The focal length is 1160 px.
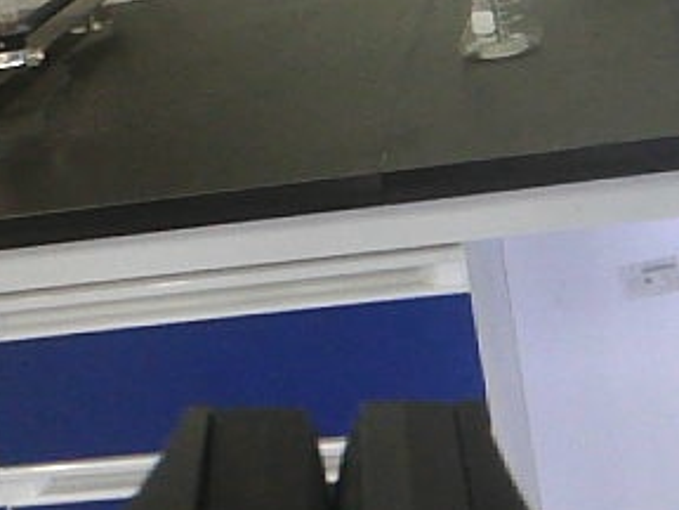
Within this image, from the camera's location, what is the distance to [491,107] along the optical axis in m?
0.844

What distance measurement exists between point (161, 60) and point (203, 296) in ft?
1.333

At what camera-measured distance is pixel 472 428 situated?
0.109 meters

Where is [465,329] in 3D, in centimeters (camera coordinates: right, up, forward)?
(8.9, -5.2, 82.7)

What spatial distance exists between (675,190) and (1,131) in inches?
23.36

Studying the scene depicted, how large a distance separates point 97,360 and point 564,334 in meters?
0.533

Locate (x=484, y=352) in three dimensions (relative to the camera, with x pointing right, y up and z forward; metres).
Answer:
(0.104, -0.071, 0.846)

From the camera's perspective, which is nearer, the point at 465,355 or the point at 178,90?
the point at 465,355

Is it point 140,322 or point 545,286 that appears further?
point 545,286

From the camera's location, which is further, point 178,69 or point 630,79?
point 178,69

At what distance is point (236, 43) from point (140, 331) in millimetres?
417

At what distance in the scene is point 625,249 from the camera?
3.815 ft

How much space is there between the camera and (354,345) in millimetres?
844

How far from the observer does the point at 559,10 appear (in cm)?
105.2

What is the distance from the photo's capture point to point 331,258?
2.683 ft

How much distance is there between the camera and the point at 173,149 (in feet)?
2.914

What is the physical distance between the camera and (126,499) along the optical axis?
923 millimetres

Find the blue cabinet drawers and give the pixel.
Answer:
(196,369)
